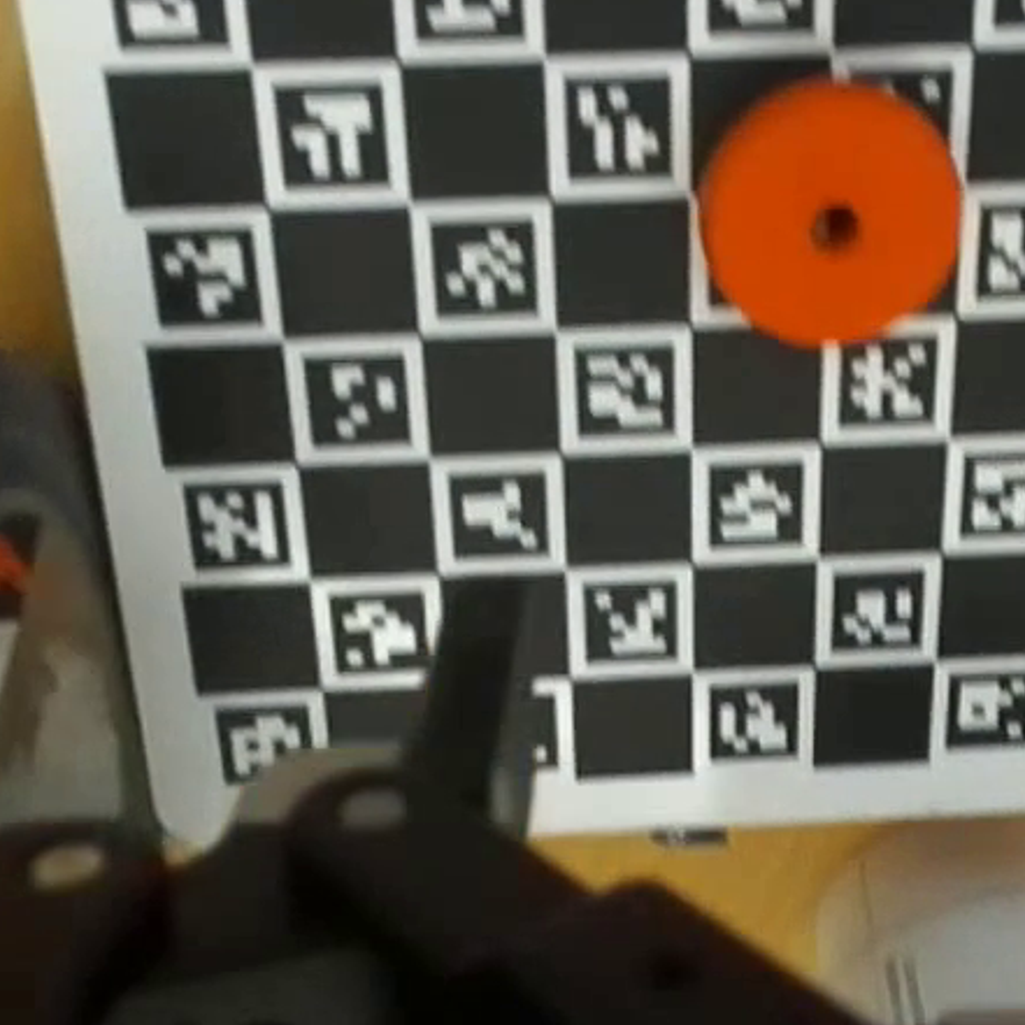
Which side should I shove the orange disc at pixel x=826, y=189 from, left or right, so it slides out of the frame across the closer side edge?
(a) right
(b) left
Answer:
b
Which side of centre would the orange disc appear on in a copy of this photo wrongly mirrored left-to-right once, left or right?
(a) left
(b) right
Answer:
a
